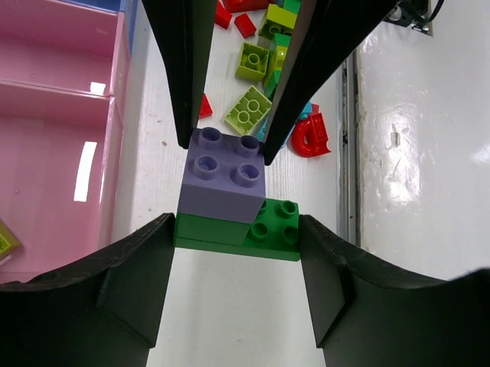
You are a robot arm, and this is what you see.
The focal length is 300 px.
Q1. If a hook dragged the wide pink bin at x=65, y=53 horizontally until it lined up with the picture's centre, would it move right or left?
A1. right

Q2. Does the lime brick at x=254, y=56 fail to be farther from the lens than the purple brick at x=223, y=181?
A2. no

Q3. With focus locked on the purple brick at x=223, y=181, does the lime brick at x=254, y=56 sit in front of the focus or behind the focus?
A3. behind the focus

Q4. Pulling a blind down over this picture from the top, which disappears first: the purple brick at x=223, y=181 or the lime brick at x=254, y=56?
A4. the lime brick

